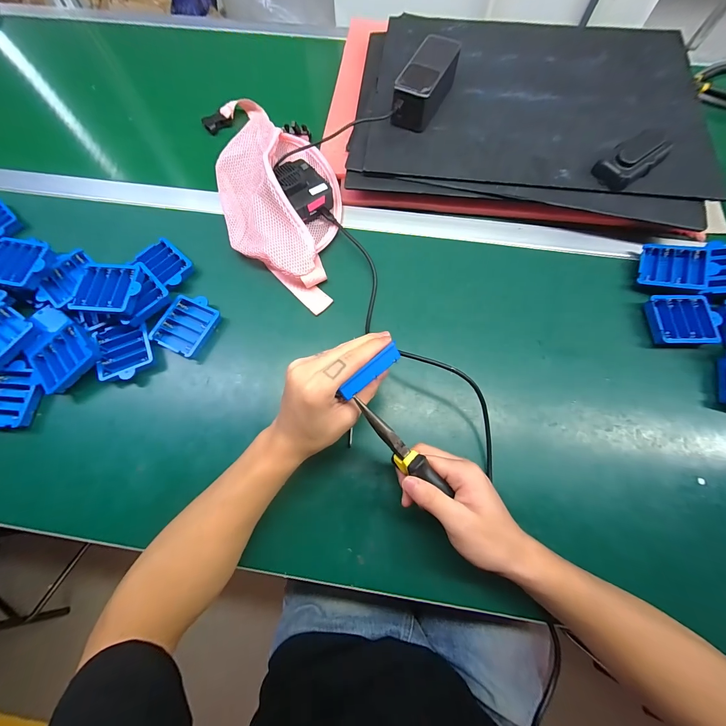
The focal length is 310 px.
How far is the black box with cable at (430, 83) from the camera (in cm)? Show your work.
Edges: (450, 38), (396, 126)
True size ≈ 15.3 cm
Size in the image = √((450 − 396)² + (126 − 38)²) = 103 px
Depth = focal length × true size ÷ size in the image = 310 × 15.3 ÷ 103 = 46.0 cm
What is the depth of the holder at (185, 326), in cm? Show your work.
Edges: (206, 298), (169, 350)
True size ≈ 8.3 cm
Size in the image = √((206 − 169)² + (350 − 298)²) = 64 px
Depth = focal length × true size ÷ size in the image = 310 × 8.3 ÷ 64 = 40.2 cm
